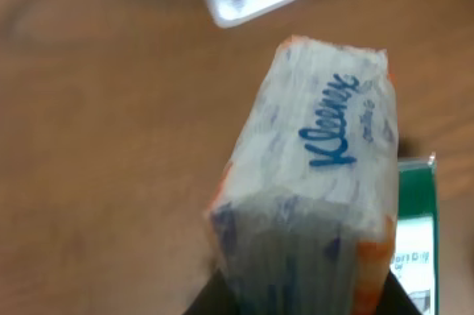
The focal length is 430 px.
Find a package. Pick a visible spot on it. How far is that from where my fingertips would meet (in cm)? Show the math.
Where the fingertips would meet: at (288, 252), depth: about 9.5 cm
Package: at (301, 212), depth: about 5.8 cm
Ahead = object depth - fingertip depth = 5.8 - 9.5 = -3.7 cm
Right of the fingertips: about 0.2 cm
Down from the fingertips: about -1.8 cm
Distance = sqrt(ahead^2 + right^2 + down^2) = sqrt((-3.7)^2 + 0.2^2 + (-1.8)^2) = 4.1 cm
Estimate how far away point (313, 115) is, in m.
0.07
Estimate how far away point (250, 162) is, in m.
0.07
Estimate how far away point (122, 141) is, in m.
0.34
